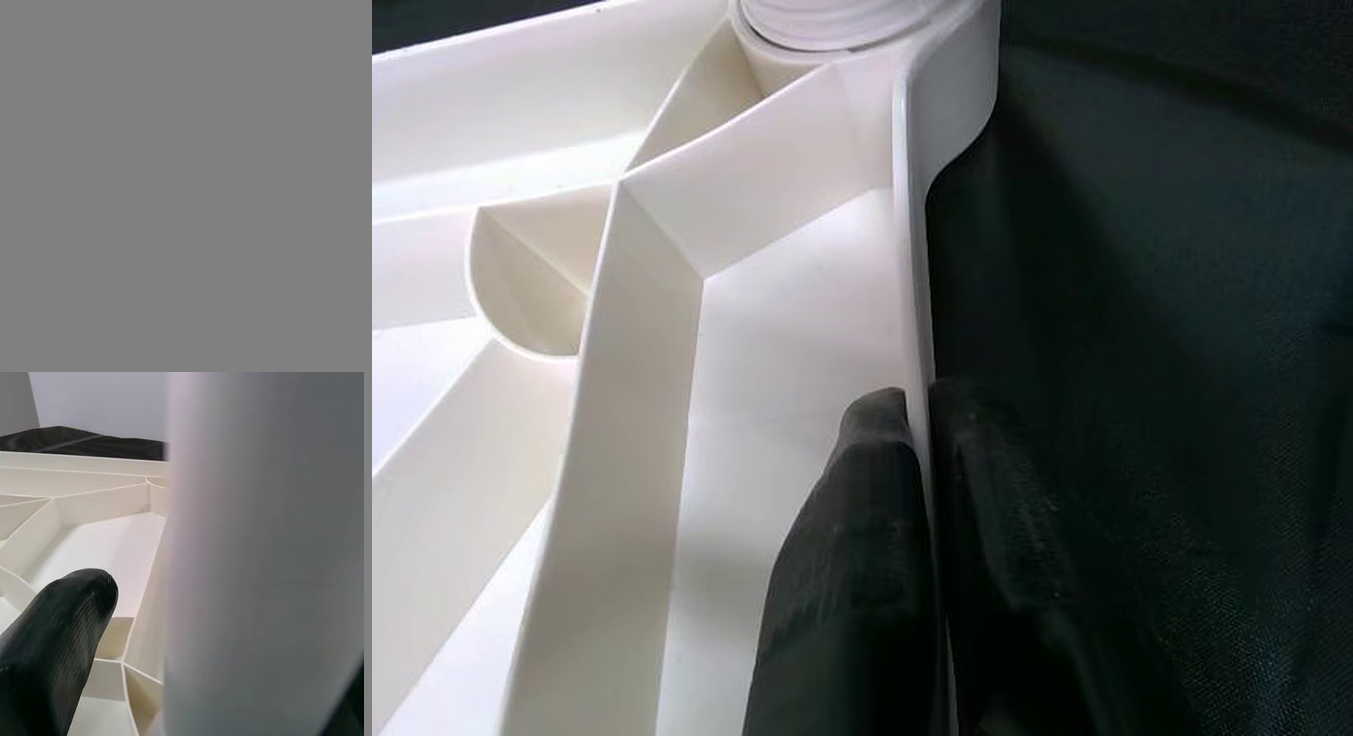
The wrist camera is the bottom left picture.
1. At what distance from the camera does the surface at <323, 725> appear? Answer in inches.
It's roughly 2.7 inches from the lens.
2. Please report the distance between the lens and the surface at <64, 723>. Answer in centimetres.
Close to 6.7 centimetres.
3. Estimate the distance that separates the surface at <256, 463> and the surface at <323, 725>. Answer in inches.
That's roughly 2.3 inches.
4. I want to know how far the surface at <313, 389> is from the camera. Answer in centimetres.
4.3 centimetres from the camera.
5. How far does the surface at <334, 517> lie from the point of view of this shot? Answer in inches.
Roughly 1.9 inches from the viewpoint.
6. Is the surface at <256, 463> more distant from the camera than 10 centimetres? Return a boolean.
false
